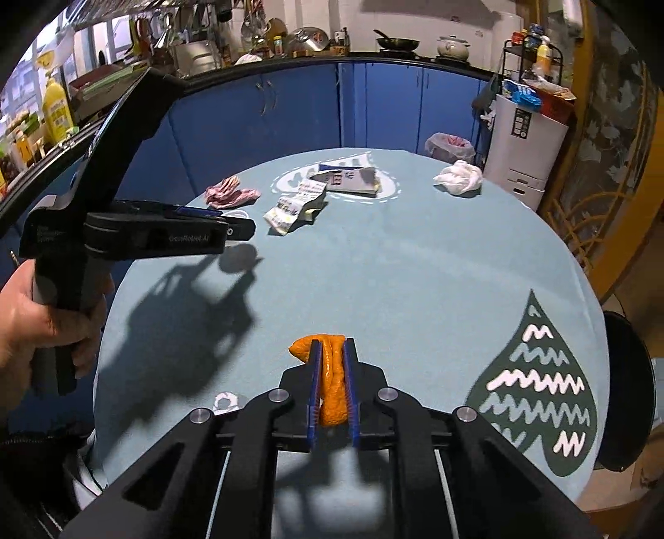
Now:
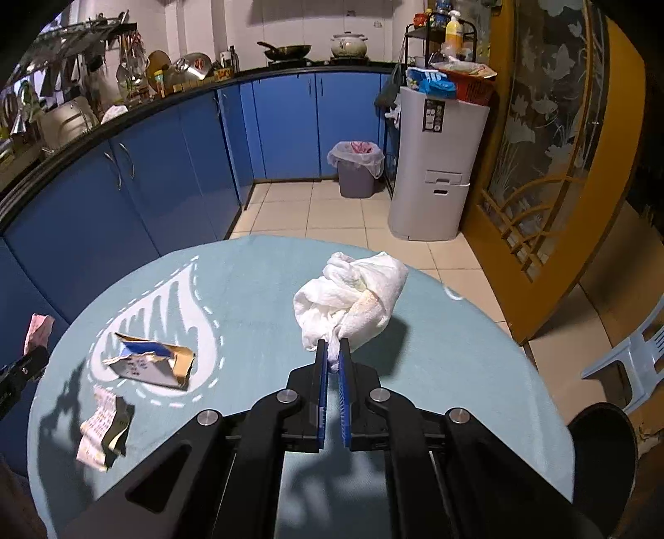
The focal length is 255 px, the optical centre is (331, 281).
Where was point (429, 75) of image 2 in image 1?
[521, 88]
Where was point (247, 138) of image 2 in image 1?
[355, 112]
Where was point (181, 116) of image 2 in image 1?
[311, 76]
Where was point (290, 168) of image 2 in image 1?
[390, 146]
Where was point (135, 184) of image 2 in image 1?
[273, 116]
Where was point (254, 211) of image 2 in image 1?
hidden
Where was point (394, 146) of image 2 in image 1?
[484, 146]
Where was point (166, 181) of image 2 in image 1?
[294, 124]
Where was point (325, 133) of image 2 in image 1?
[425, 122]
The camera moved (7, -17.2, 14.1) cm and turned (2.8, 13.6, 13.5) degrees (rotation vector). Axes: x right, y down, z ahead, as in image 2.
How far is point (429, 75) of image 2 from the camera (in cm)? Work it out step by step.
Match in image 1: (521, 88)
Lens distortion: too large to triangulate
Depth by eye ≈ 63.3 cm
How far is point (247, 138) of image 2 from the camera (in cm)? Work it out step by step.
Match in image 1: (355, 112)
Lens distortion: too large to triangulate
Depth by eye ≈ 137.3 cm
